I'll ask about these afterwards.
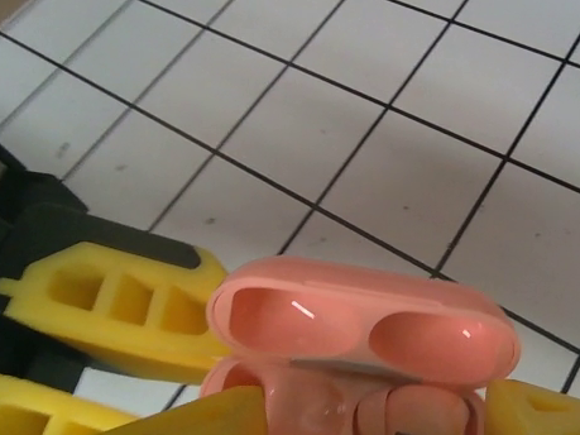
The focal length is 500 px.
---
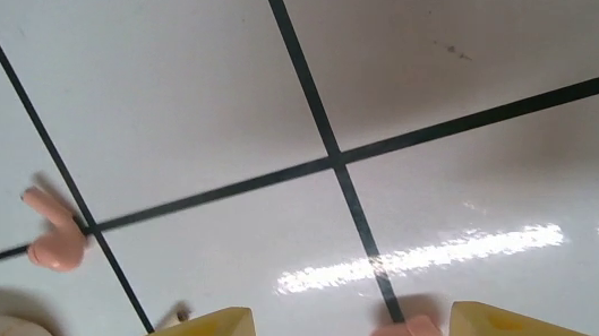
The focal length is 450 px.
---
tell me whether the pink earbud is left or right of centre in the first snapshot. right
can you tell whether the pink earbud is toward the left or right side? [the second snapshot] left
